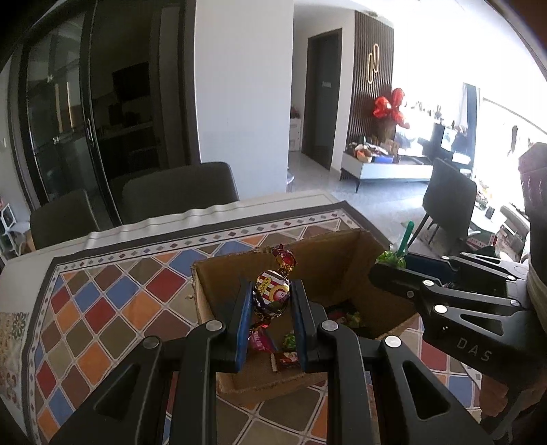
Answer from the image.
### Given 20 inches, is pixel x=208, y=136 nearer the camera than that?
no

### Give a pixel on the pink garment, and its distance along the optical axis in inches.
not found

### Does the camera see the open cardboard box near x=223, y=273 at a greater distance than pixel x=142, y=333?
no

